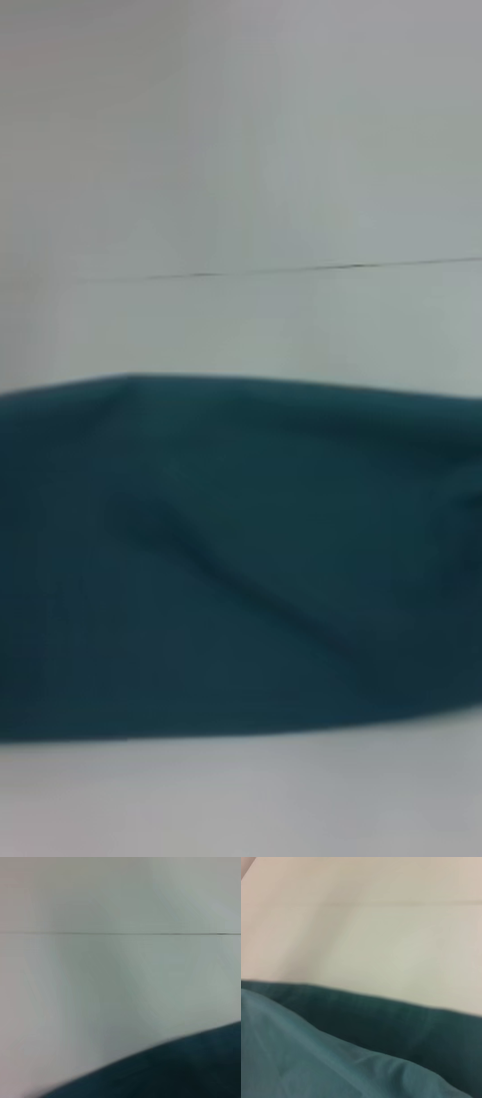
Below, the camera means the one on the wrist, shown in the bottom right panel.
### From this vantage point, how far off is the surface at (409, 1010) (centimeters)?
roughly 37.5 cm

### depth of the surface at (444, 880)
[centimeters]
roughly 45.2 cm

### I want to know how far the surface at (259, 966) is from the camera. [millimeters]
roughly 614 mm

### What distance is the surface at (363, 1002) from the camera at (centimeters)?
roughly 42.1 cm

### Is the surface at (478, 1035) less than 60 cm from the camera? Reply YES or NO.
YES

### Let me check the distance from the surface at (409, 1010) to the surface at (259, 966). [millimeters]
roughly 359 mm

